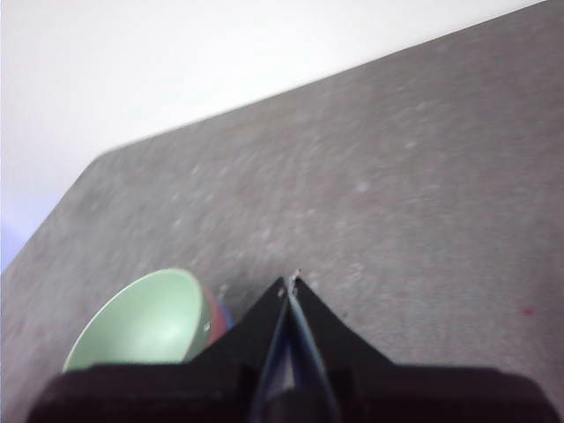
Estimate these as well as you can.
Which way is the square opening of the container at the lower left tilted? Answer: The opening is rounded, not square.
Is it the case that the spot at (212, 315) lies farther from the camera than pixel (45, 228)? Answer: nope
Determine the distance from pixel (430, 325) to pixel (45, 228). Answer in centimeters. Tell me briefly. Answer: 83.0 centimeters
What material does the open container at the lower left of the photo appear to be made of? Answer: The container appears to be made of plastic.
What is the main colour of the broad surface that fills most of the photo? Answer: Grey
